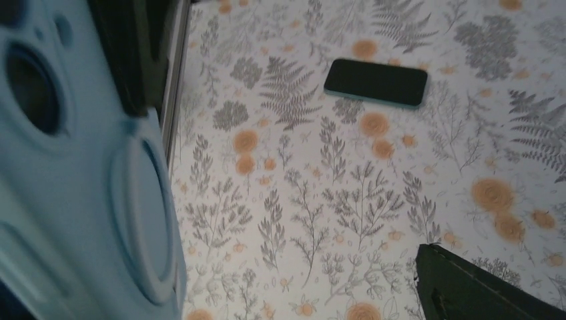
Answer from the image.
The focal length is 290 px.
Q: Give me a length estimate for the phone. Report lengths in inches. A rough figure will do.
A: 6 in
Q: Which one's further back, the light blue case seen at (57, 203) or the floral table cover?
A: the floral table cover
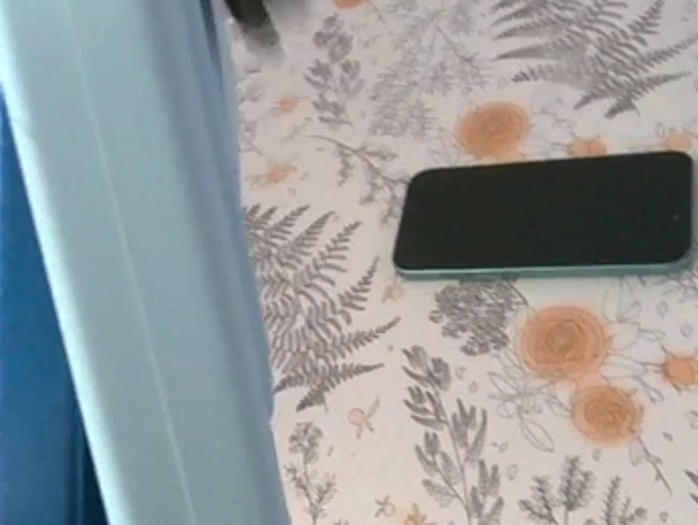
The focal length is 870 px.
Q: Which one's further back, the phone seen at (573, 217) or the light blue case seen at (103, 25)?
A: the phone
